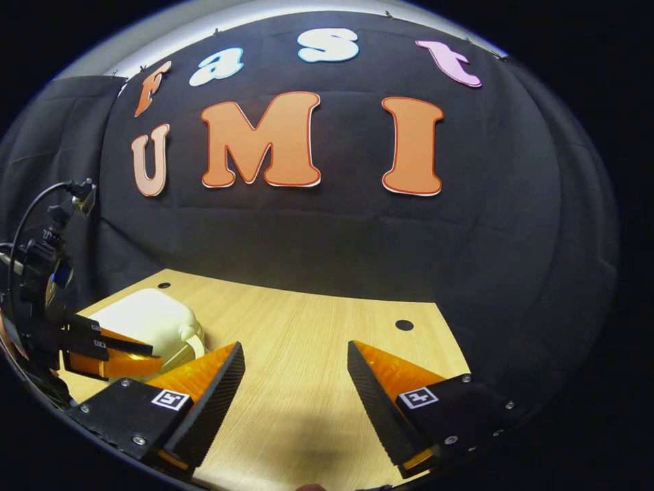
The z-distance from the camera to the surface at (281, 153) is fifty-one centimetres.
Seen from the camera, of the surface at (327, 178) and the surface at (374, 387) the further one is the surface at (327, 178).
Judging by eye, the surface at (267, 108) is forty-seven centimetres from the camera.
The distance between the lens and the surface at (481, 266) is fifty-five centimetres.
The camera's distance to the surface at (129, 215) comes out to sixty-six centimetres.
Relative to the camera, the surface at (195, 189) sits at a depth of fifty-eight centimetres.
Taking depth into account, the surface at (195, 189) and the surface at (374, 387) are seventy-two centimetres apart.
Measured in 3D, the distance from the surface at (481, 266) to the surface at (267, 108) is eighty centimetres.
